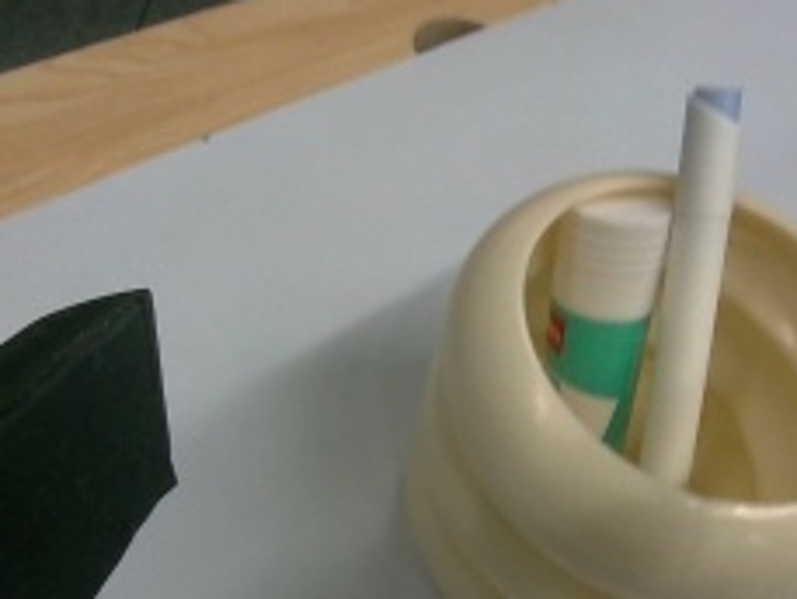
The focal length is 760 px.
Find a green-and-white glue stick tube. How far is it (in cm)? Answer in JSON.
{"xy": [614, 228], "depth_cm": 17.0}
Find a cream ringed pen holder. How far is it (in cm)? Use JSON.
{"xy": [610, 569], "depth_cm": 13.8}
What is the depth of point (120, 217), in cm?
26.4
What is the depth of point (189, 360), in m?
0.237
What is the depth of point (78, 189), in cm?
26.9
